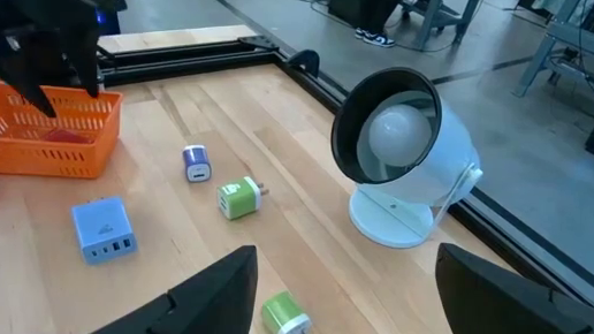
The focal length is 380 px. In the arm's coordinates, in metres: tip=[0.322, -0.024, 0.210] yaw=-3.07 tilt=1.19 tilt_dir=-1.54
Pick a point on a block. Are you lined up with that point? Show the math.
Block: pixel (106, 238)
Where the gripper would land if lowered straight down: below the image
Offset right in the image ≈ -0.181 m
Offset up in the image ≈ 0.157 m
Image right, in the arm's axes = (cos(yaw), sin(yaw)) = (cos(-3.07), sin(-3.07)) = (-0.997, -0.072)
Image up, in the arm's axes = (-sin(yaw), cos(yaw)) = (0.072, -0.997)
Move = offset right · image right + offset up · image up = -0.181 · (-0.997, -0.072) + 0.157 · (0.072, -0.997) = (0.192, -0.143) m
New position = tip + move = (0.322, -0.024) + (0.192, -0.143) = (0.514, -0.167) m
Distance to move = √(0.192² + (-0.143)²) = 0.239 m
Lined up (within 0.02 m)? 0.239 ≥ 0.02, so no
